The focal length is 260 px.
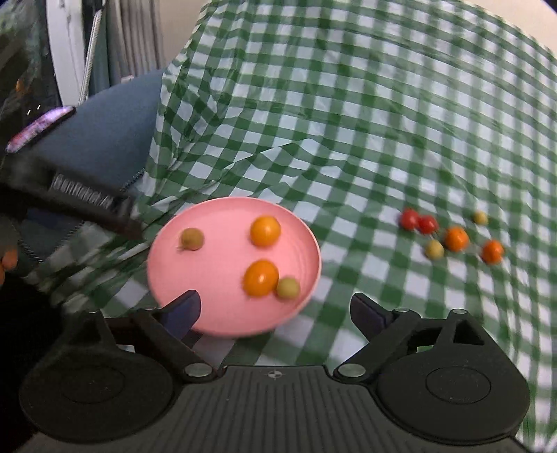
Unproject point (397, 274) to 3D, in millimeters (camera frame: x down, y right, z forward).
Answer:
(52, 156, 308)

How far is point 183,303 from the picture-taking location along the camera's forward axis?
0.372 ft

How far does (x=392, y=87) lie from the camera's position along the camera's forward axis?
1.456 ft

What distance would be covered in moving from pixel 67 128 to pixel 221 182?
271 mm

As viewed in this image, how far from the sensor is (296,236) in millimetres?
328

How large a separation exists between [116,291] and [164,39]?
3.358ft

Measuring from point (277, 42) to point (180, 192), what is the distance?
0.413 meters

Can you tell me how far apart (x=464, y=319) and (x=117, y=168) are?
0.427 m

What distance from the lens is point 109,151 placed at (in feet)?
1.023

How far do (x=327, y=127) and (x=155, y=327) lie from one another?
0.518 metres

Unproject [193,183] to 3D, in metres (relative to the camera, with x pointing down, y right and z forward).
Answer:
(-0.083, -0.137, 0.415)

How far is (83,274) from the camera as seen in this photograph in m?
0.261

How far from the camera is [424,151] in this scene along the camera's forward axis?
17.05 inches

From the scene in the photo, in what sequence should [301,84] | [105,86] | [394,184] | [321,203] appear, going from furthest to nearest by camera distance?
[105,86] > [301,84] > [394,184] > [321,203]

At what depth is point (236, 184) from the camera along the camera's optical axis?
1.378ft

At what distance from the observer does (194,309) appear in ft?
0.405

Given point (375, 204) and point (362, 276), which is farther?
point (375, 204)

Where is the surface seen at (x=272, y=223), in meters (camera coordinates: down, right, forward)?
(-0.012, -0.004, 0.319)

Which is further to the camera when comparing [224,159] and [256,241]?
[224,159]

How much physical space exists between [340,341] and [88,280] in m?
0.306

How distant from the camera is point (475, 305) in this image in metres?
0.263

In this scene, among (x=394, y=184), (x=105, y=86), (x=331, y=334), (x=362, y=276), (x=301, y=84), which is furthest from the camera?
(x=105, y=86)

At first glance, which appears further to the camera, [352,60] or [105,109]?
[352,60]
